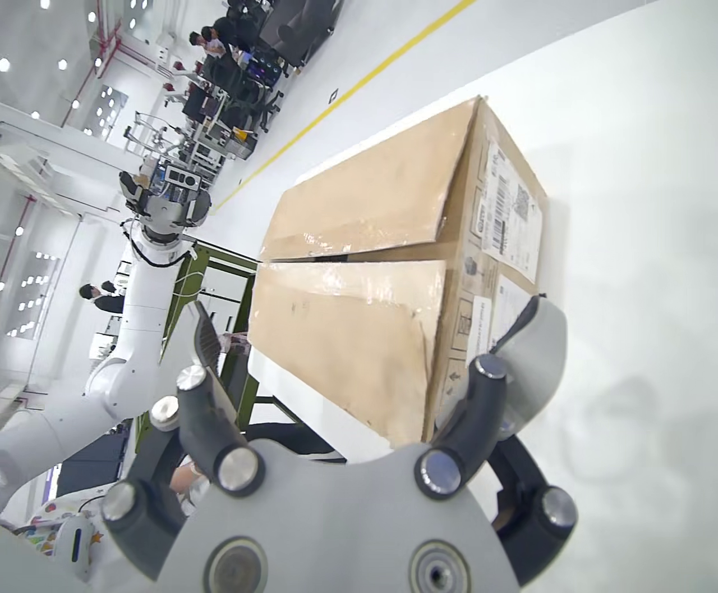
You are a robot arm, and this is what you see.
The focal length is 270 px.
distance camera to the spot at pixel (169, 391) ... 8.1 centimetres
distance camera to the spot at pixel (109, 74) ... 492.5 centimetres
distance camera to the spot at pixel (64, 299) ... 493.3 centimetres
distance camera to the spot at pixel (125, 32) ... 482.9 centimetres
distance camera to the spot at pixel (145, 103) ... 524.2 centimetres
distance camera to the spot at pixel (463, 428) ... 6.4 centimetres
